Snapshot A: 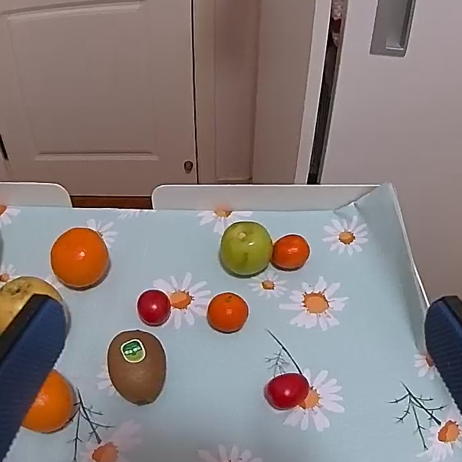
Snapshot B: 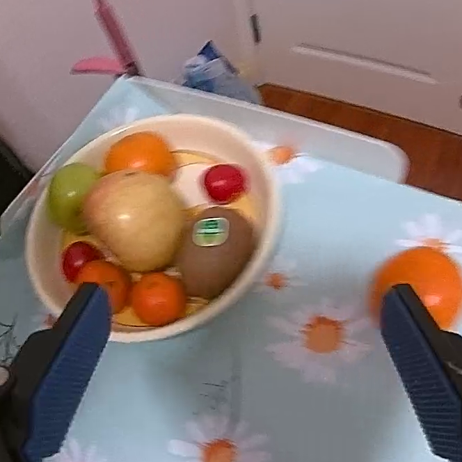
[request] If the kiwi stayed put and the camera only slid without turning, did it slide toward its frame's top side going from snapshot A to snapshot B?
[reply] no
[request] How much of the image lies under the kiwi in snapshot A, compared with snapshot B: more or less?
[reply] less
